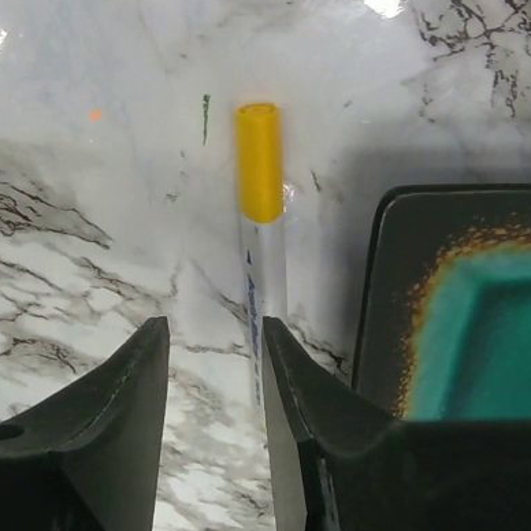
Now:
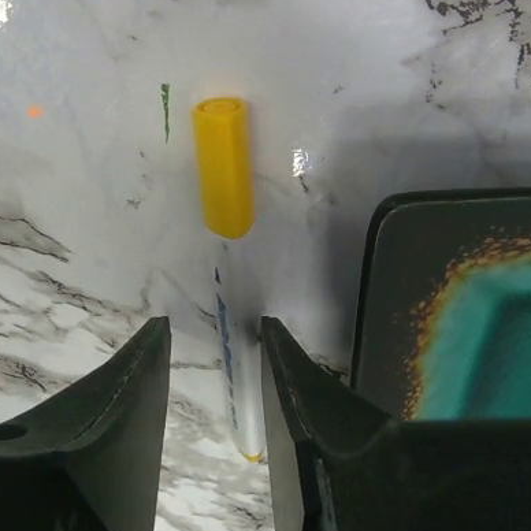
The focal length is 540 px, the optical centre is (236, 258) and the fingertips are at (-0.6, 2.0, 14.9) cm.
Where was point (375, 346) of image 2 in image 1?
[378, 323]
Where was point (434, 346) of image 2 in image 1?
[426, 327]
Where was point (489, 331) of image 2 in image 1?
[472, 317]
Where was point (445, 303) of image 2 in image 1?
[435, 286]
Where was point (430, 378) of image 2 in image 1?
[422, 357]
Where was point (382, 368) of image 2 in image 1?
[382, 345]
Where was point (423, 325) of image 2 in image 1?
[417, 305]
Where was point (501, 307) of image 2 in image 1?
[482, 294]
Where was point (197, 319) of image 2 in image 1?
[218, 305]
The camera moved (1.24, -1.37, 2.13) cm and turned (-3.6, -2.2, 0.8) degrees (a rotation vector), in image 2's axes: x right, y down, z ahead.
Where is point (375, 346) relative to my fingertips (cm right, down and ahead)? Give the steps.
Match in image 1: (378, 323)
Lens distortion: small
Without the rotation = (378, 323) rotated by (3.6, 2.2, -0.8) degrees = (400, 287)
Disparity in y = 287 - 346 = -59 px
Pixels from centre = 287 - 258 = 29 px
Depth = (focal length * move down - pixels from centre * move ahead) / disparity = (540 * (-1.37) - 29 * 2.13) / (-59) = (-739.8 - 61.77) / (-59) = -801.57 / (-59) = 13.6 cm
Right of the camera = (x - centre x) * depth / focal length = (375 - 236) * 13.6 / 540 = 3.5 cm
Down from the camera = (y - centre y) * depth / focal length = (346 - 258) * 13.6 / 540 = 2.2 cm
From the fingertips = (right, down, depth) - fingertips = (3.5, 2.2, 13.6) - (-0.6, 2.0, 14.9) = (4.1, 0.2, -1.3) cm
Between the fingers? maybe
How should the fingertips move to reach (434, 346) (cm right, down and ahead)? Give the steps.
Match in image 1: (426, 327)
Lens distortion: small
Without the rotation = (426, 327) rotated by (3.6, 2.2, -0.8) degrees = (449, 291)
Disparity in y = 291 - 346 = -55 px
Pixels from centre = 291 - 258 = 33 px
Depth = (focal length * move down - pixels from centre * move ahead) / disparity = (540 * (-1.37) - 33 * 2.13) / (-55) = (-739.8 - 70.29) / (-55) = -810.09 / (-55) = 14.7 cm
Right of the camera = (x - centre x) * depth / focal length = (434 - 236) * 14.7 / 540 = 5.4 cm
Down from the camera = (y - centre y) * depth / focal length = (346 - 258) * 14.7 / 540 = 2.4 cm
From the fingertips = (right, down, depth) - fingertips = (5.4, 2.4, 14.7) - (-0.6, 2.0, 14.9) = (6.0, 0.4, -0.2) cm
Between the fingers? no
